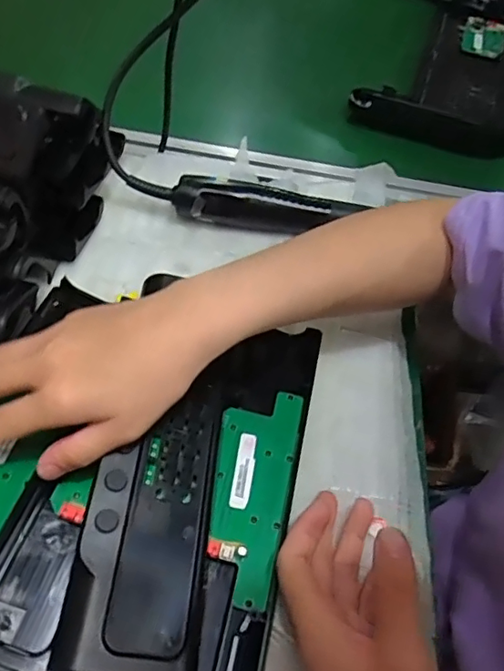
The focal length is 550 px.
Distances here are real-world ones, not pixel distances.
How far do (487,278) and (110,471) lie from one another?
253 mm

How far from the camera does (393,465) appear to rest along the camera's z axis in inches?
14.72

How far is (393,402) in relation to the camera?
0.41 m

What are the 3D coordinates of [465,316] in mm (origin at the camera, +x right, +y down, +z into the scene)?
(145, -13, 375)

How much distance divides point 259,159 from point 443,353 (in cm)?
69.6

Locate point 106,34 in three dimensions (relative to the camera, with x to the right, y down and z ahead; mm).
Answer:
(-335, -693, 1253)

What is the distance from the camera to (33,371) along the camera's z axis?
306 mm

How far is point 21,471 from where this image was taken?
0.33 meters

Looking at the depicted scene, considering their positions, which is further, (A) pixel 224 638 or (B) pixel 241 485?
(B) pixel 241 485

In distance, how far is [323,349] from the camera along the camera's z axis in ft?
1.39

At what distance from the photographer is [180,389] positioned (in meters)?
0.31

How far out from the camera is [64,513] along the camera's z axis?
32.0 cm

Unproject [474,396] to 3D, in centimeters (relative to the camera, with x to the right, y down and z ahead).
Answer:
(44.0, 12.1, 109.5)

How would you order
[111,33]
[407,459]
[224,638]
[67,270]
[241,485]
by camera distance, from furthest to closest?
[111,33] > [67,270] > [407,459] > [241,485] > [224,638]

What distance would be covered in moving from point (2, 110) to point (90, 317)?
7.64 inches

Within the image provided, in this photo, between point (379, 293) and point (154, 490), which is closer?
point (154, 490)

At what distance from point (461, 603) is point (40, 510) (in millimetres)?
266

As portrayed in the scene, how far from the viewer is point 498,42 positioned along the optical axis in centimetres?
74.8

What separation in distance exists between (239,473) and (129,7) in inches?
45.21

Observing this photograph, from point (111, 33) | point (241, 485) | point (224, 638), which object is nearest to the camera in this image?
point (224, 638)

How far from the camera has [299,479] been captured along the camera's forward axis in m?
0.36

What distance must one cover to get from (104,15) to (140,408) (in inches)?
46.41

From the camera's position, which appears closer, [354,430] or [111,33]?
[354,430]
